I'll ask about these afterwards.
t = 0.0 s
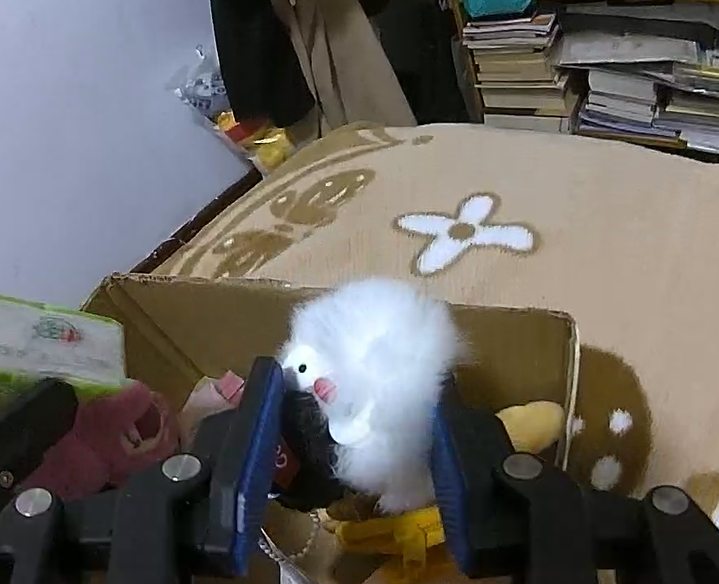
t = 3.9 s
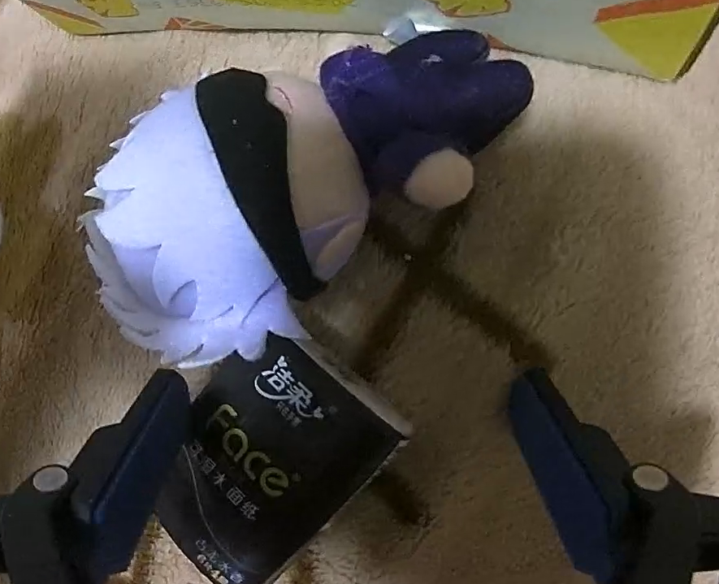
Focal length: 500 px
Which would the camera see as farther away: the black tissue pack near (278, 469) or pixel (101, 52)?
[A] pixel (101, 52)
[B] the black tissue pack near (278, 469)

A

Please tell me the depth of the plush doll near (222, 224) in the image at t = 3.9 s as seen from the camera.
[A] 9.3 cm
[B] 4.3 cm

A

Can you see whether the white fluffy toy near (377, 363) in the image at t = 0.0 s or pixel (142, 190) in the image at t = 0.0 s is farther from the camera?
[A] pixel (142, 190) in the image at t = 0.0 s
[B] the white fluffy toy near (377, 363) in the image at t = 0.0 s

A

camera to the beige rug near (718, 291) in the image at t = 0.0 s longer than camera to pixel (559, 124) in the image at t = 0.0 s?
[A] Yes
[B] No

B

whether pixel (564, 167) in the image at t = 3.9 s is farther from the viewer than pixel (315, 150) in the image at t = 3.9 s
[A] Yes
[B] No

A

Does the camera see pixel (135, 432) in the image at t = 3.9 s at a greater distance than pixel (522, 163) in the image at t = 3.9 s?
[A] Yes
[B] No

B

